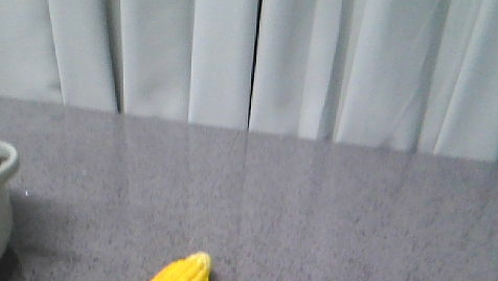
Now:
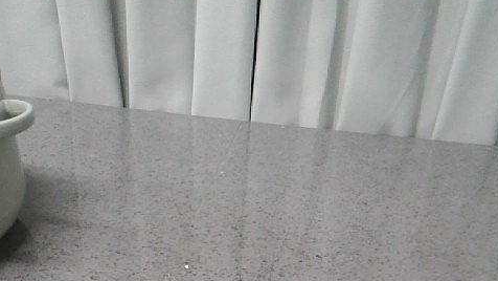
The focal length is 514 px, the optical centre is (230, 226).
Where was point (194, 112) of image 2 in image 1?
[190, 120]
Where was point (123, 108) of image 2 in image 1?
[118, 114]
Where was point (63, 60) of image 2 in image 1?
[56, 63]
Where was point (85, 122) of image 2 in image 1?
[78, 131]
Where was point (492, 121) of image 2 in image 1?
[496, 138]
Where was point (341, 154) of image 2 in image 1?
[340, 172]
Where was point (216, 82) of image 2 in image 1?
[213, 90]
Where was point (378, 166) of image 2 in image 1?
[377, 186]
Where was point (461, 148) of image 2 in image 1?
[463, 165]
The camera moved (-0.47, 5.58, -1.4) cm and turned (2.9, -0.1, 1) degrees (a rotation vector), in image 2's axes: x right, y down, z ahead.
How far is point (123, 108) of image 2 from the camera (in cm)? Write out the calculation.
In image 1: (118, 114)
Lens distortion: small
Without the rotation = (118, 114) rotated by (-2.9, 0.1, -1) degrees = (118, 143)
Shift in y = 143 - 108 = 35 px
Pixels from centre = 143 - 226 = -83 px
Depth = (focal length * move down - pixels from centre * move ahead) / shift = (514 * 5.58 - (-83) * (-1.4)) / 35 = (2868.12 - 116.2) / 35 = 2751.92 / 35 = 78.6 cm
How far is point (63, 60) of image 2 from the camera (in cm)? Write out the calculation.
In image 1: (56, 63)
Lens distortion: small
Without the rotation = (56, 63) rotated by (-2.9, 0.1, -1) degrees = (57, 94)
Shift in y = 94 - 60 = 34 px
Pixels from centre = 94 - 226 = -132 px
Depth = (focal length * move down - pixels from centre * move ahead) / shift = (514 * 5.58 - (-132) * (-1.4)) / 34 = (2868.12 - 184.8) / 34 = 2683.32 / 34 = 78.9 cm
